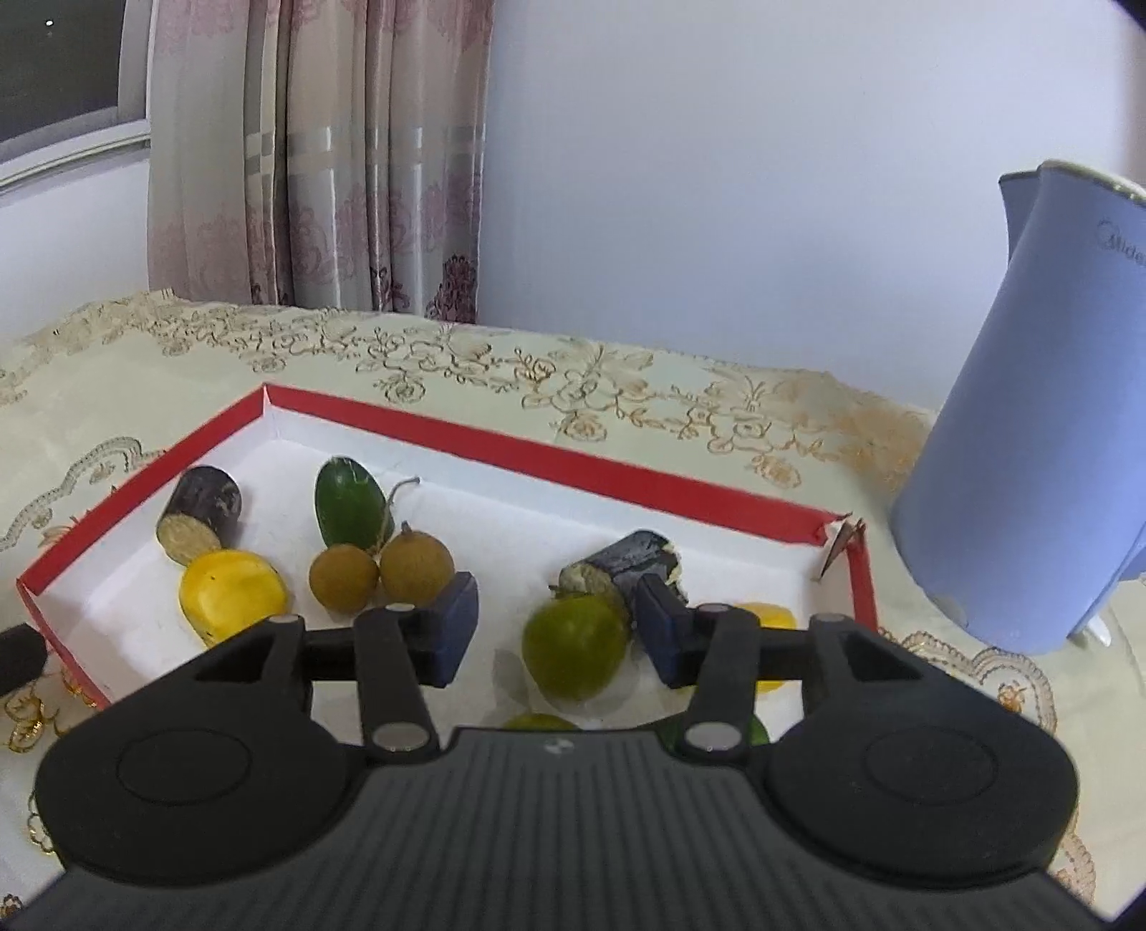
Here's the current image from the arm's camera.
[INFO] distance camera to the green round fruit at (574, 642): 0.158 m
[INFO] the yellow fruit at (228, 589) z distance from camera: 0.161 m
[INFO] the green round fruit at (574, 642) width across: 0.033 m
